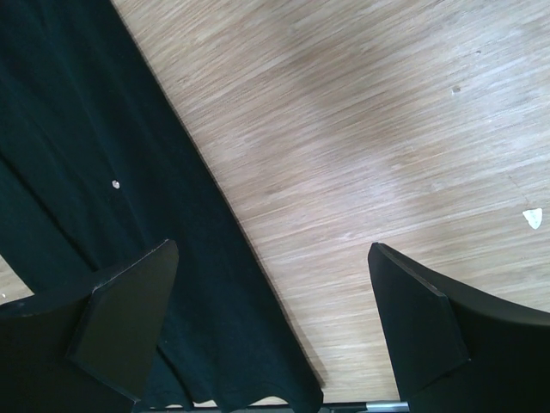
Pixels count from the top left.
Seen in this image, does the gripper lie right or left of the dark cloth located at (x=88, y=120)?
Right
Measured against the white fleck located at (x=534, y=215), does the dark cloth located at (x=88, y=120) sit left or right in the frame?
Left
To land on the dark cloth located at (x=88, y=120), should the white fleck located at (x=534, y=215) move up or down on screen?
Up
